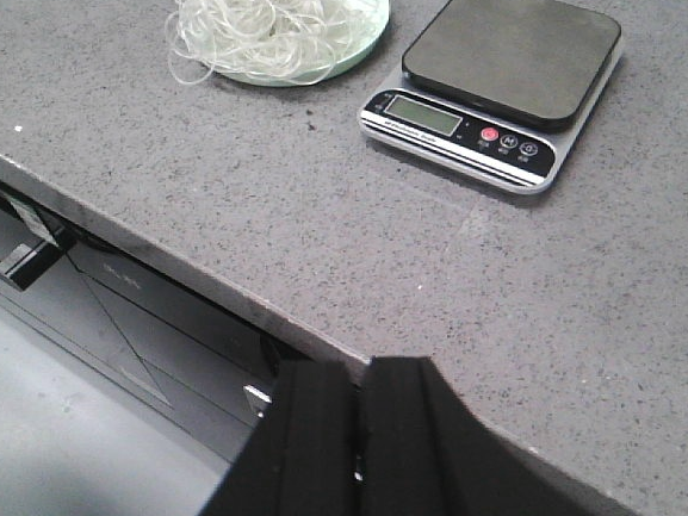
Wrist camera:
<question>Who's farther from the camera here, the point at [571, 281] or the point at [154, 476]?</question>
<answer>point at [154, 476]</answer>
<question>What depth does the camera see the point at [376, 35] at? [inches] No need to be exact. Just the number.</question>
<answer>19</answer>
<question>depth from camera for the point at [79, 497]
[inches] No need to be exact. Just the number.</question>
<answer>45</answer>
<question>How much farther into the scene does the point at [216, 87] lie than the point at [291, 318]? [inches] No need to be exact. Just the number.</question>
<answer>5</answer>
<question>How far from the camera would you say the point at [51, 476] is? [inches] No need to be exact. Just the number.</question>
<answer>46</answer>
